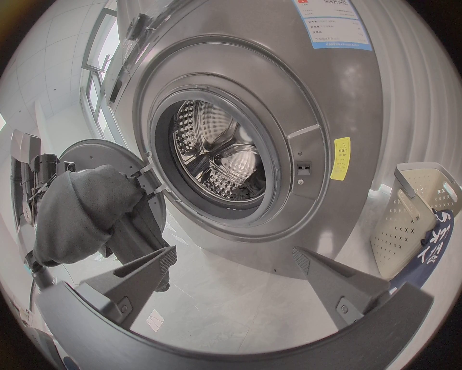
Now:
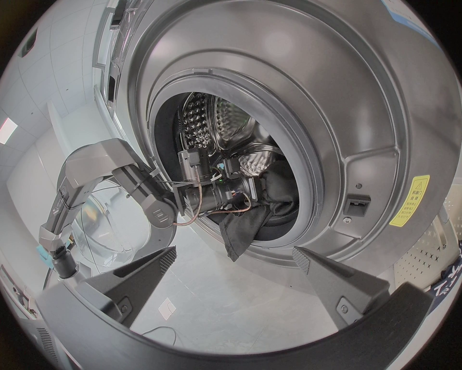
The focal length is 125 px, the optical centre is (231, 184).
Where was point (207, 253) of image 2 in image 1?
[194, 250]
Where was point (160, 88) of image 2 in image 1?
[167, 95]
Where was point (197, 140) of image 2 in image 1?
[185, 142]
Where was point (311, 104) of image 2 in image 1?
[264, 108]
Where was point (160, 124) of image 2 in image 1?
[161, 123]
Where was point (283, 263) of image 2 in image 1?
[264, 241]
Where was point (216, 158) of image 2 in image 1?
[201, 160]
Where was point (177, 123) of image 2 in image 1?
[172, 124]
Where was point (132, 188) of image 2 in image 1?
moved
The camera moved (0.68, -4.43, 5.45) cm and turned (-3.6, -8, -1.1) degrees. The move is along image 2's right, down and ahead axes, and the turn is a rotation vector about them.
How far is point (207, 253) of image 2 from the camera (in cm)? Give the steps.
Same point in image 1: (194, 250)
Lens distortion: too large to triangulate
Estimated depth ≈ 59.0 cm
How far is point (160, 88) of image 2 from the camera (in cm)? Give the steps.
Same point in image 1: (167, 95)
Lens distortion: too large to triangulate
Estimated depth ≈ 11.8 cm
